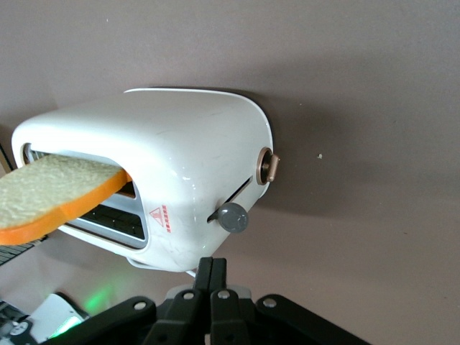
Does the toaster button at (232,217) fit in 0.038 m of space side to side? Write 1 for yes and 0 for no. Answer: 1
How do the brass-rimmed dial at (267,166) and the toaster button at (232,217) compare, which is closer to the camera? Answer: It's the toaster button.
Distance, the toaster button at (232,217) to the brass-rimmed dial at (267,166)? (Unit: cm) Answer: I get 10.0 cm.
